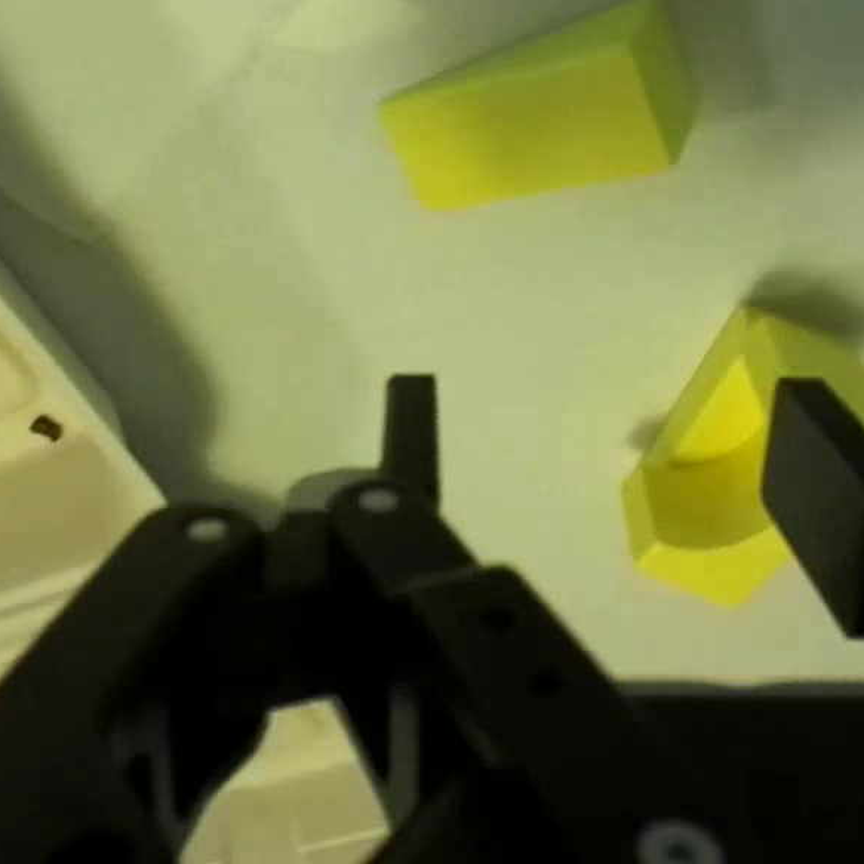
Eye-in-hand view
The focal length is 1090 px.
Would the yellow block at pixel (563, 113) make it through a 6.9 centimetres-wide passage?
Yes.

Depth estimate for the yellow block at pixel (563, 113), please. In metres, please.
0.22 metres.

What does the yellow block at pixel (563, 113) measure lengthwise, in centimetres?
6 centimetres.

